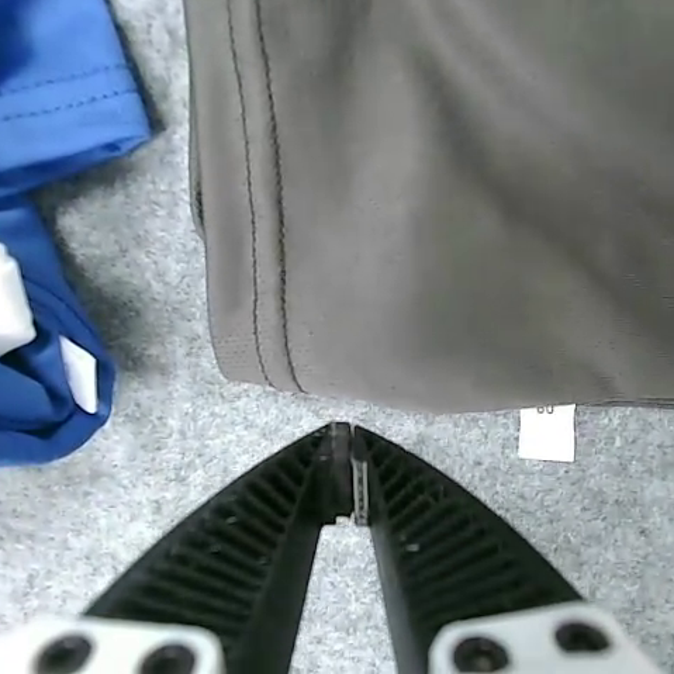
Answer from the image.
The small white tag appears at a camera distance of 18 cm.
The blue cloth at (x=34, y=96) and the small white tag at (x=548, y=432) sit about 15 cm from each other.
